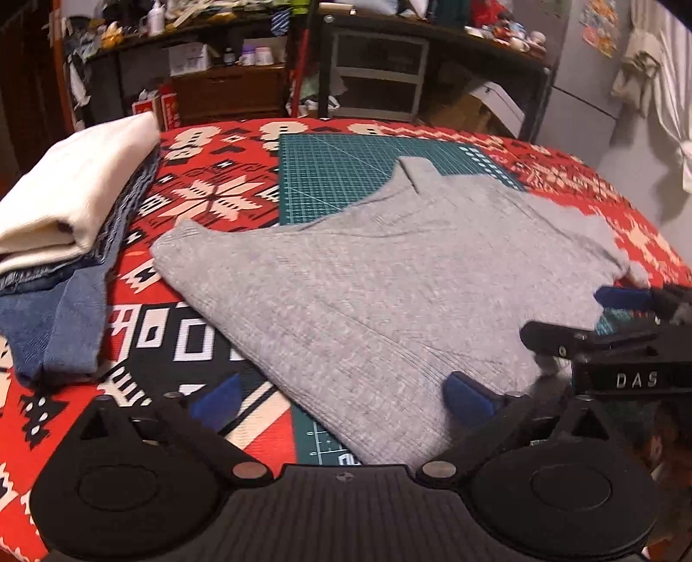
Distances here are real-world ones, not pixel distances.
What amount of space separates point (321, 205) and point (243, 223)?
0.226 ft

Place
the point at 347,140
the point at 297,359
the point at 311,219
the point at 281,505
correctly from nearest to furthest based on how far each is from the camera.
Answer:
the point at 281,505 < the point at 297,359 < the point at 311,219 < the point at 347,140

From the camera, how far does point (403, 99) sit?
1365mm

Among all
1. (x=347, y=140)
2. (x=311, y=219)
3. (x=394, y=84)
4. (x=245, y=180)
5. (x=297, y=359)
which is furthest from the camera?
(x=394, y=84)

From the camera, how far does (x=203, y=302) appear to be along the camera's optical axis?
0.550 feet

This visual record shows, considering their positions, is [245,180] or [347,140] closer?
[245,180]

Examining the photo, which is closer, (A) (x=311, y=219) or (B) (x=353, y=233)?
(B) (x=353, y=233)

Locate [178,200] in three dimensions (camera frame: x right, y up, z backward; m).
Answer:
(-0.161, 0.098, -0.269)

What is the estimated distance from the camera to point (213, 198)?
0.273 meters

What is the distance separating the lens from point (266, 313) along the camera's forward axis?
0.535 feet

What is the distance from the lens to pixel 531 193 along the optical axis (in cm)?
35.5

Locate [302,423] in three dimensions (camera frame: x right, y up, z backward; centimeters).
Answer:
(-2.0, -5.8, -14.5)

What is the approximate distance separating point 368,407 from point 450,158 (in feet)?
1.214

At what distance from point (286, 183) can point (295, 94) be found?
3.478 ft

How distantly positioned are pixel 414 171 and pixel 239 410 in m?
0.270

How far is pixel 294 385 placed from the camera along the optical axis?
0.145 meters

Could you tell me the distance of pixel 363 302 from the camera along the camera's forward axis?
0.174 m

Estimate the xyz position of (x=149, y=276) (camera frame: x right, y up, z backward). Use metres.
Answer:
(-0.142, 0.018, -0.201)

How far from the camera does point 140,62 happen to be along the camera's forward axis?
3.701 feet

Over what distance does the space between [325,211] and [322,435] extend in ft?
0.609

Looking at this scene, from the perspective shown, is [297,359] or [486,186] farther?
[486,186]

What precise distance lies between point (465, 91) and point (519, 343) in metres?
1.459

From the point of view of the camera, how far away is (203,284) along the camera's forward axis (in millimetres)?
172
